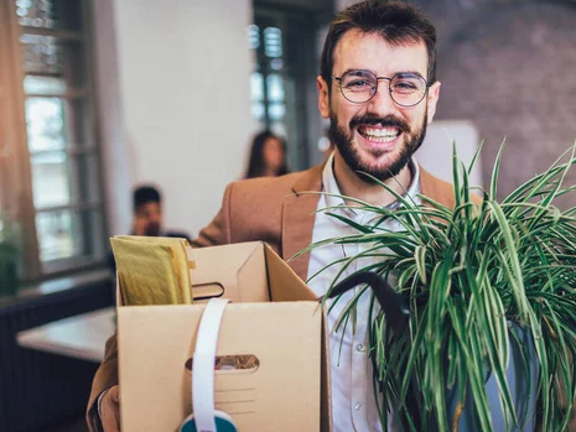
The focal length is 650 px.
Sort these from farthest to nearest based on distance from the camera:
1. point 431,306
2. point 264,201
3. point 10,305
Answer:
point 10,305 > point 264,201 > point 431,306

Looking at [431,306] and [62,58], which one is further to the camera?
[62,58]

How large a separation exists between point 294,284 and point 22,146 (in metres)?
3.14

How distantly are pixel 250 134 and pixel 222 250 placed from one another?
389 cm

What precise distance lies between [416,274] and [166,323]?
0.35 m

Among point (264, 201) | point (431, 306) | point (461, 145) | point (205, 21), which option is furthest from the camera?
point (205, 21)

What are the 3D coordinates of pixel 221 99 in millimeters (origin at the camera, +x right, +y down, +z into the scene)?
(-471, -823, 4606)

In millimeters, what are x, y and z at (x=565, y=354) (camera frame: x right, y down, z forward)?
(397, 199, 912)

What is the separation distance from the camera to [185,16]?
431 cm

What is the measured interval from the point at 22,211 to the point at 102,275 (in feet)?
1.95

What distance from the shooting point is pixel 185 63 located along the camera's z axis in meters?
4.33

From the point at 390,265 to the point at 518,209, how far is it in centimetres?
21

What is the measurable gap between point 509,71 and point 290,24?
2.07 meters

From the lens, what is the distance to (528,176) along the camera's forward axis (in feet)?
19.4

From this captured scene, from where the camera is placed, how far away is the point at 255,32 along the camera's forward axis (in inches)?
215

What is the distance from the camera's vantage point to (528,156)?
5930mm

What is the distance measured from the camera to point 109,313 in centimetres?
306

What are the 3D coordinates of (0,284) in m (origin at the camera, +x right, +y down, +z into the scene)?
(-1.52, 0.36, 3.48)

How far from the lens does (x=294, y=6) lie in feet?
18.1

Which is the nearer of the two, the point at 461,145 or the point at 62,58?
the point at 461,145

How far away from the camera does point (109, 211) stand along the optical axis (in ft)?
13.6

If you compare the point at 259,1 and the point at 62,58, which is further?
the point at 259,1

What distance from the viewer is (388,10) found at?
1.19 metres
